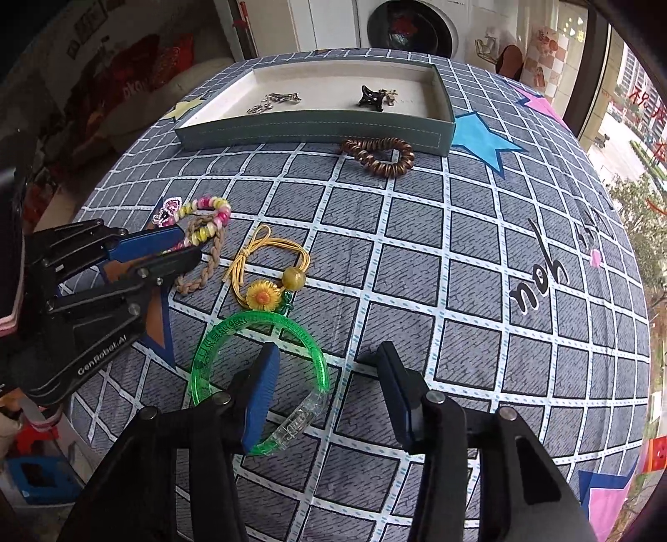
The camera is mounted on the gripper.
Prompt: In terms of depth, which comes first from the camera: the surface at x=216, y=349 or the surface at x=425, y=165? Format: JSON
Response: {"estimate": "surface at x=216, y=349"}

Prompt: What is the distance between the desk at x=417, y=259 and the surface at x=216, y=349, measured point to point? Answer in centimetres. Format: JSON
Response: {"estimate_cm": 13.0}

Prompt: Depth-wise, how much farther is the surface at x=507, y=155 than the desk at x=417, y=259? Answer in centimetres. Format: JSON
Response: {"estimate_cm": 3.8}

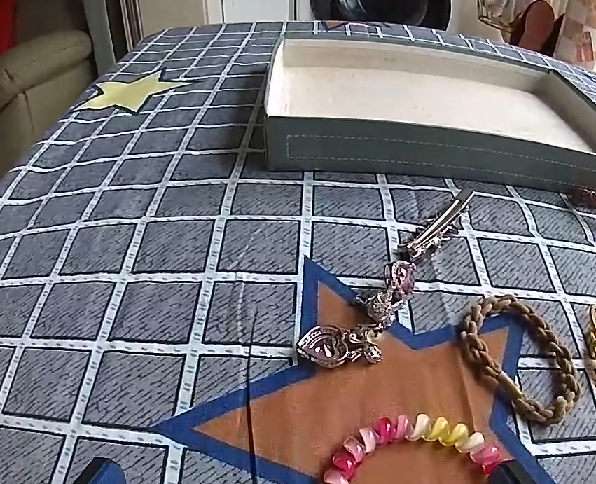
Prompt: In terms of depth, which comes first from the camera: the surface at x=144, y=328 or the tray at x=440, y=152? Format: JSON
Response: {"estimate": "surface at x=144, y=328"}

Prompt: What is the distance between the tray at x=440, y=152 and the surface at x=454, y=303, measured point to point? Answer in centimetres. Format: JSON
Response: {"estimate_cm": 10.5}

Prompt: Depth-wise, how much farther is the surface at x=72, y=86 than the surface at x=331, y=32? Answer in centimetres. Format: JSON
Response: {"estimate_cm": 63.4}

